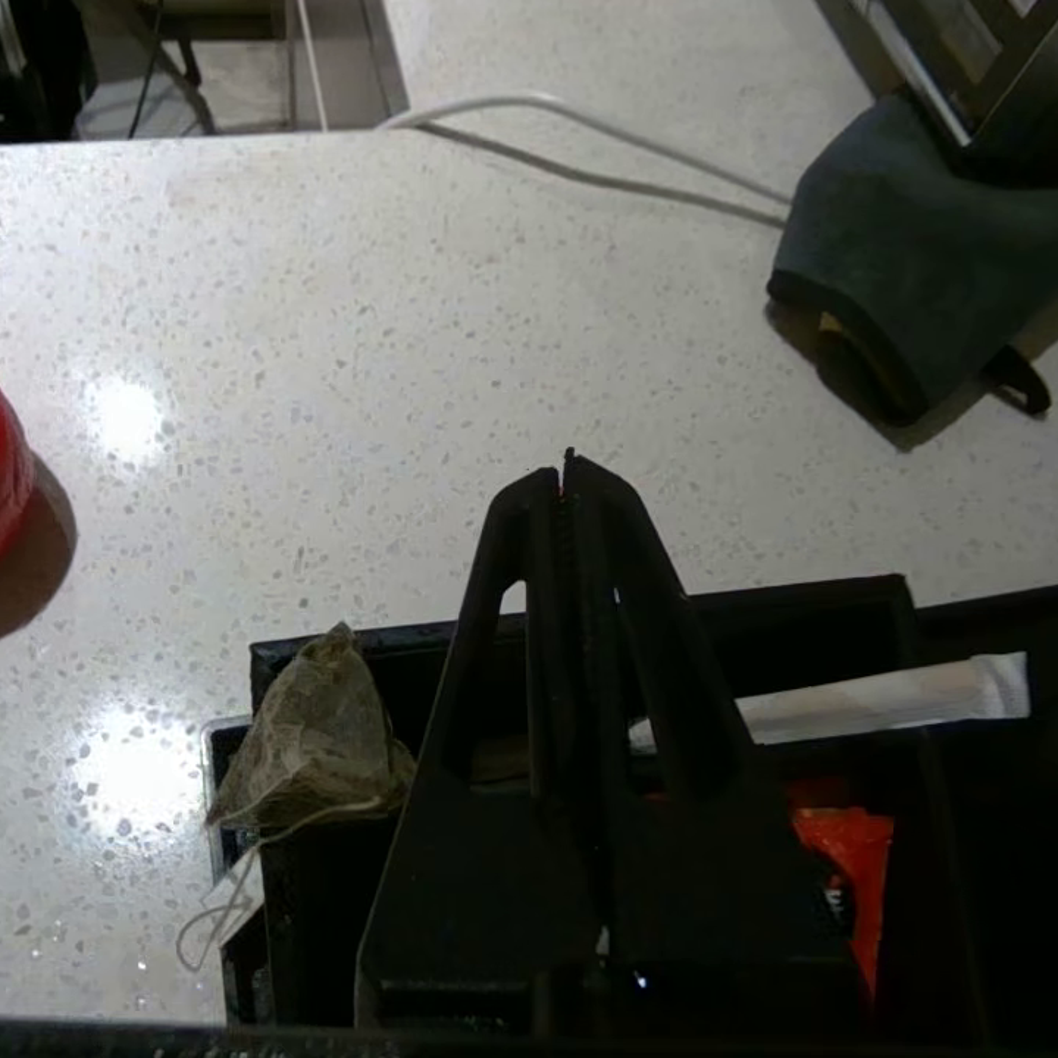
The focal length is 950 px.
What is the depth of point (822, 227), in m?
0.38
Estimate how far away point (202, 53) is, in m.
1.49
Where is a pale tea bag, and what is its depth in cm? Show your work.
Pixel: (313, 728)
Edges: (216, 789), (385, 709)
Apparent size = sqrt((385 - 216)**2 + (789 - 709)**2) = 187 px
Physical size ~ 3.9 cm
Depth = focal length * physical size / apparent size = 950 * 3.9 / 187 = 19.8 cm
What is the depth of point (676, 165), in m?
0.43
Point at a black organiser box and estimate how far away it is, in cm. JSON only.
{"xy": [864, 617], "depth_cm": 24.0}
